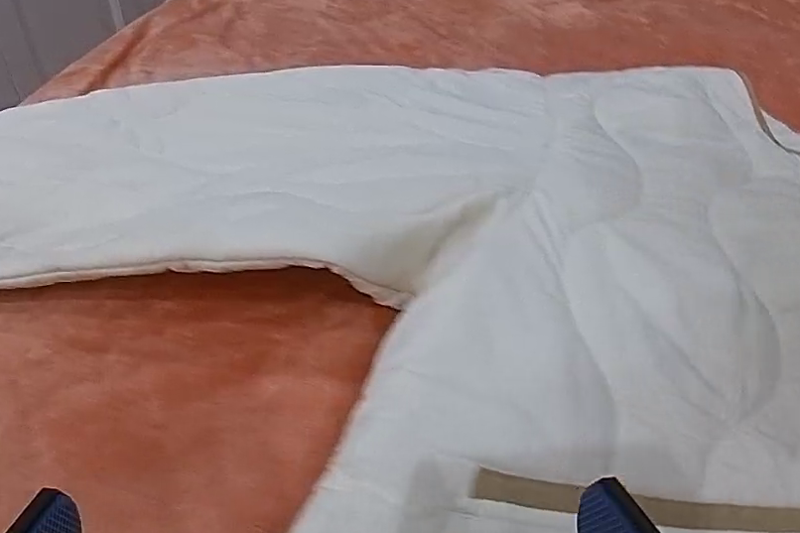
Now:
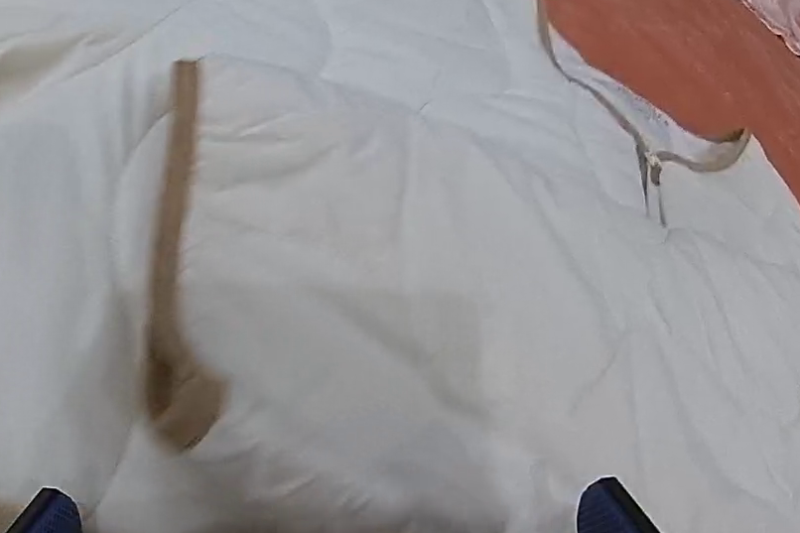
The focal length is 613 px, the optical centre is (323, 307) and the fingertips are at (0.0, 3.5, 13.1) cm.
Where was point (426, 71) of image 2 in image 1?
[702, 174]
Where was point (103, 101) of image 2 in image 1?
[534, 234]
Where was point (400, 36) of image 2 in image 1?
[676, 152]
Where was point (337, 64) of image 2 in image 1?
[649, 182]
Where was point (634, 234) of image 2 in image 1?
out of view
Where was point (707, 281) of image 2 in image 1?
out of view
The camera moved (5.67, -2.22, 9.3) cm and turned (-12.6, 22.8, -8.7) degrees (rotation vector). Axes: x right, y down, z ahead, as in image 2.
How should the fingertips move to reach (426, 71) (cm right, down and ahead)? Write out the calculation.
In image 1: (702, 174)
Lens distortion: too large to triangulate
Estimated depth: about 22.5 cm
Right of the camera: about 4.0 cm
Down from the camera: about -9.2 cm
From the fingertips = (right, down, depth) - fingertips = (4.0, -9.2, 22.5) - (0.0, 3.5, 13.1) = (4.0, -12.7, 9.4) cm
Between the fingers? no
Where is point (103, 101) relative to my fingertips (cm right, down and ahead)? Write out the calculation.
In image 1: (534, 234)
Lens distortion: too large to triangulate
Estimated depth: about 15.5 cm
Right of the camera: about -6.1 cm
Down from the camera: about -5.7 cm
From the fingertips = (right, down, depth) - fingertips = (-6.1, -5.7, 15.5) - (0.0, 3.5, 13.1) = (-6.1, -9.2, 2.4) cm
Between the fingers? no
